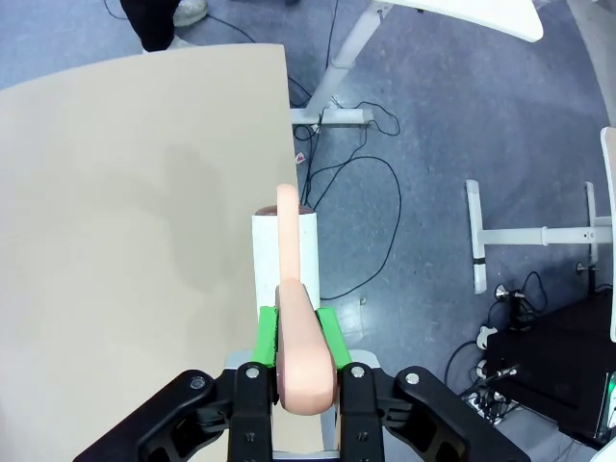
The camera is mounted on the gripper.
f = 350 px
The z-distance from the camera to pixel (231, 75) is 367mm.
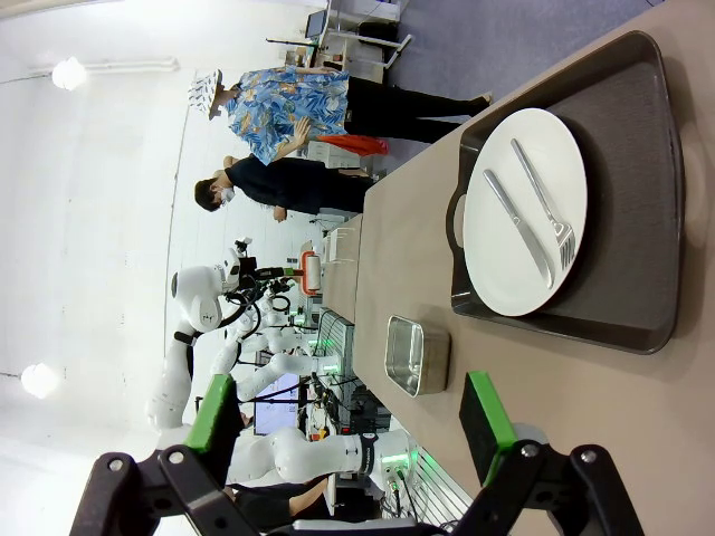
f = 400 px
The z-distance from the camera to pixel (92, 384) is 3627mm.
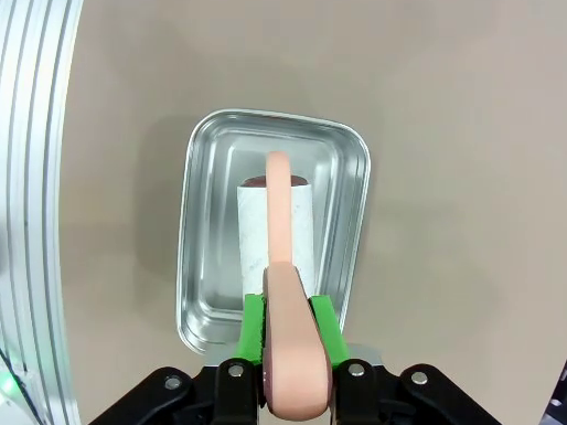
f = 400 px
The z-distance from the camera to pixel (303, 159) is 326mm.
